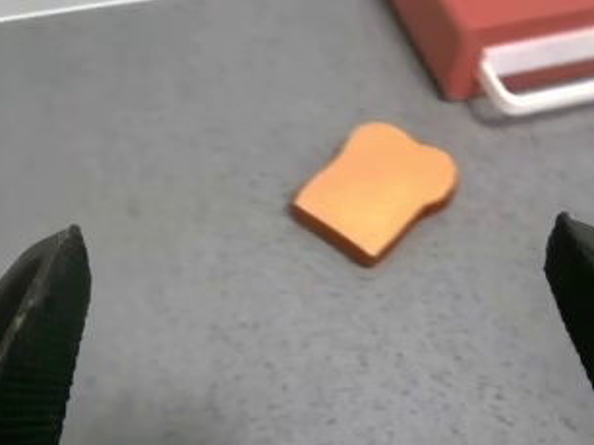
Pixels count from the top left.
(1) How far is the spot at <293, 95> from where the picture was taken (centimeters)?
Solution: 57.6 cm
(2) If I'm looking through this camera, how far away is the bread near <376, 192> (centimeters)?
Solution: 48.1 cm
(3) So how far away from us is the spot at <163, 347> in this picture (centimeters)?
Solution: 42.6 cm
